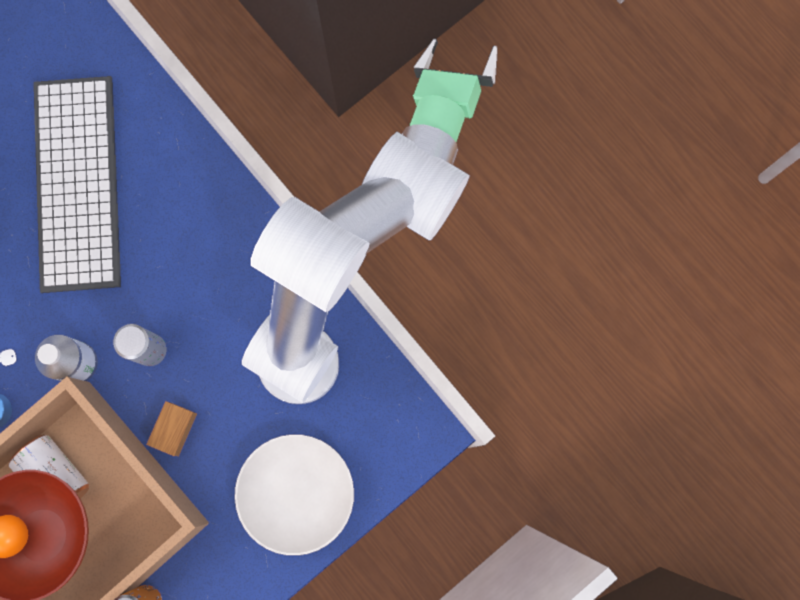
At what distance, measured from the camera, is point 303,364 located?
5.137ft

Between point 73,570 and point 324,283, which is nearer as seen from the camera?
point 324,283

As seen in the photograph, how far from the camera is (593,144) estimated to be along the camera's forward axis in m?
2.79

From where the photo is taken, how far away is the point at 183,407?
1764mm

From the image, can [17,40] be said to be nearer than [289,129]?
Yes

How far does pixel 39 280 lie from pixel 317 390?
0.49 meters

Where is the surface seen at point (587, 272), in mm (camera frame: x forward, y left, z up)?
(2739, -470, 69)

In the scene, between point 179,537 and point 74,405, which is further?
point 74,405

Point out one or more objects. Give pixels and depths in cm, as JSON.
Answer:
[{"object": "bottle", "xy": [65, 358], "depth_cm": 165.3}, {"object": "bowl", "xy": [47, 534], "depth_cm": 165.9}]

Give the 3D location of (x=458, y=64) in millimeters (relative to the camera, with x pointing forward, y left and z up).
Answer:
(2819, -151, 607)

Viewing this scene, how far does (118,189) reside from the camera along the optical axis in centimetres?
181.7

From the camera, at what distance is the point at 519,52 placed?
282.4 cm

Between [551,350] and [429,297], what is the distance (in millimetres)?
330

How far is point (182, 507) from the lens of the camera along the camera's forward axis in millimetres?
1650

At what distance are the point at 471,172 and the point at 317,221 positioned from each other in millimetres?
1535

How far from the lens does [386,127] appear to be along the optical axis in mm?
2796

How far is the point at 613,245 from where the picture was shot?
2.75 m

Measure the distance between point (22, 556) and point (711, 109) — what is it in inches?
78.24
